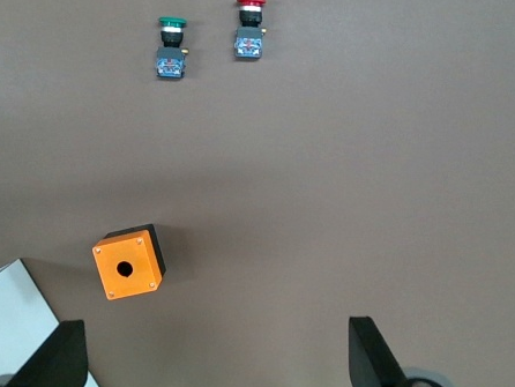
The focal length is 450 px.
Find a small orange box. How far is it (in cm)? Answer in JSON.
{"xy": [127, 254], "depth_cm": 59.9}
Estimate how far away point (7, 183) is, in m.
0.65
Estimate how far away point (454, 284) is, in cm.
66.1
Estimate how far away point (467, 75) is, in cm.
61.0
